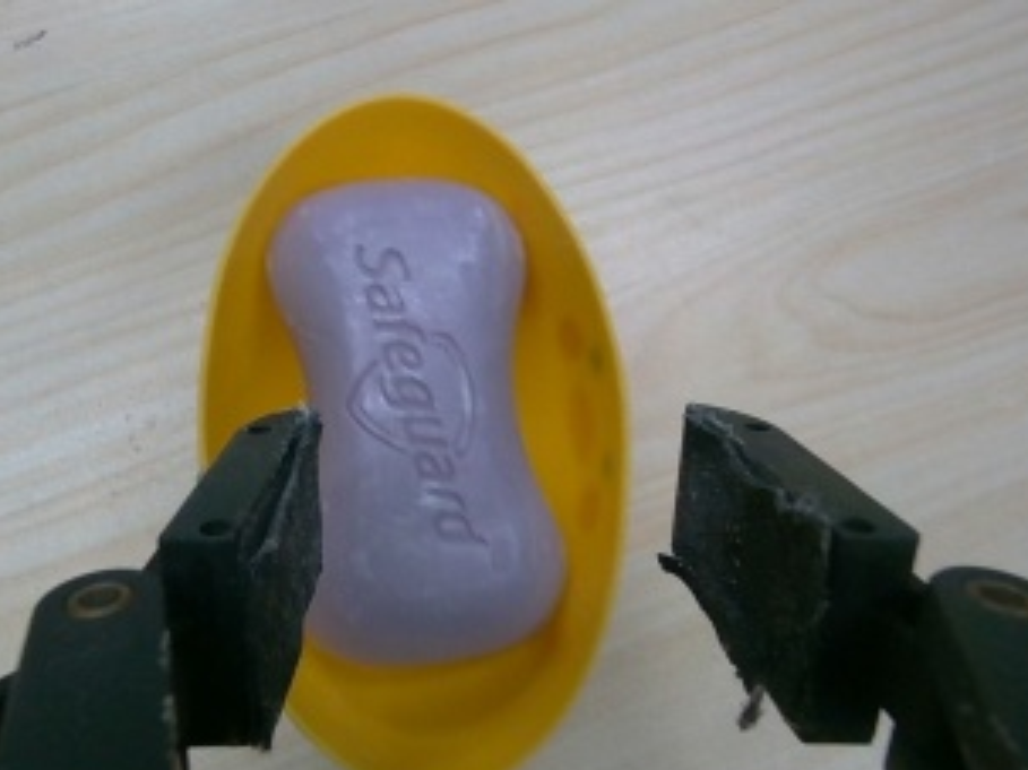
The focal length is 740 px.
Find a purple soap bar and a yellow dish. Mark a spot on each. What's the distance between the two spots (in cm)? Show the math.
Purple soap bar: pixel (398, 262), depth ~ 13.6 cm
Yellow dish: pixel (432, 727), depth ~ 13.4 cm
Offset across the image ~ 8.5 cm
Depth offset = 13.6 - 13.4 = 0.2 cm
Distance = sqrt(offset across the image**2 + depth offset**2) = sqrt(8.5**2 + 0.2**2) = 8.5 cm
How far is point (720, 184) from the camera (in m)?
0.21
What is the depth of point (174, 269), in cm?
19.0
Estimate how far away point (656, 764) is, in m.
0.18
